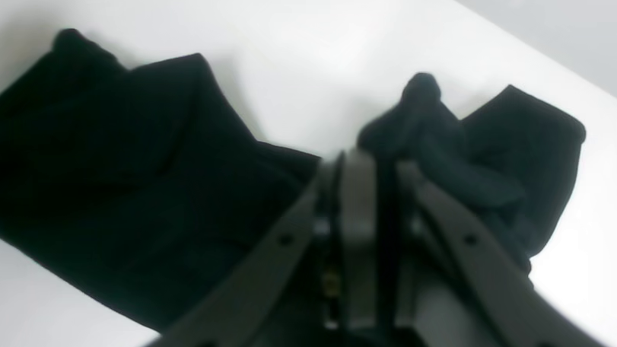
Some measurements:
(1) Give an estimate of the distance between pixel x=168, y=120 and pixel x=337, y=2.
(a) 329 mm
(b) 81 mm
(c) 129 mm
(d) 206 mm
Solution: d
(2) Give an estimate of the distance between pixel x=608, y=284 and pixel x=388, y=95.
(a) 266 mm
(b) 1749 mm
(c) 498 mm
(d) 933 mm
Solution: a
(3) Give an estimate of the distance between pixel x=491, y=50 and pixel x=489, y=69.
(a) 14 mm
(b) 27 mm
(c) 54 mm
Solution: b
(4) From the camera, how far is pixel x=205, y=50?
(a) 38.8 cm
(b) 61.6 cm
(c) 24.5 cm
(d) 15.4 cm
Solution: a
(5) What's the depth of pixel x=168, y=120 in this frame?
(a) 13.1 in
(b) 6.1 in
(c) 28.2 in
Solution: a
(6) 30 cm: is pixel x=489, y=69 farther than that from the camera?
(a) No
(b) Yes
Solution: b
